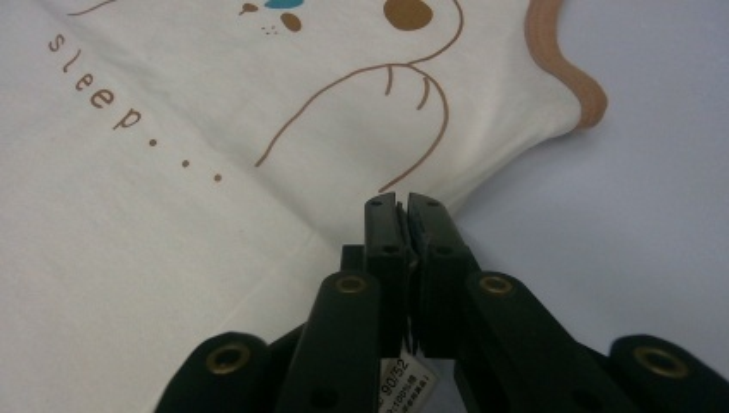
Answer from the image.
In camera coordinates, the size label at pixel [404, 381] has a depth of 82 millimetres.
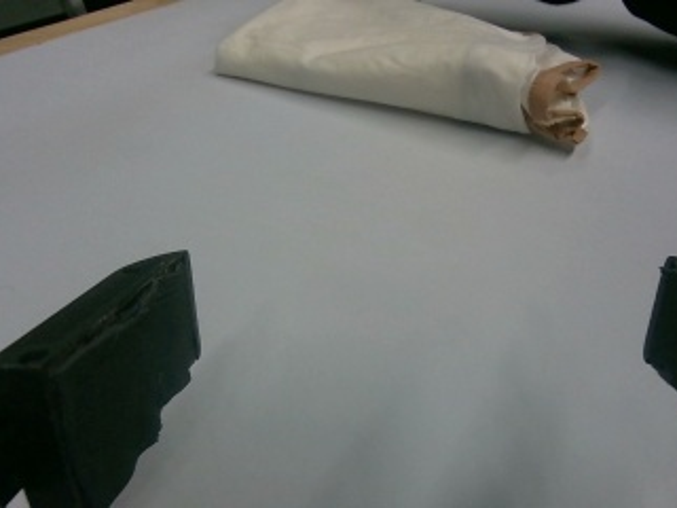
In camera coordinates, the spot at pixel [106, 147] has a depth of 251 millimetres.
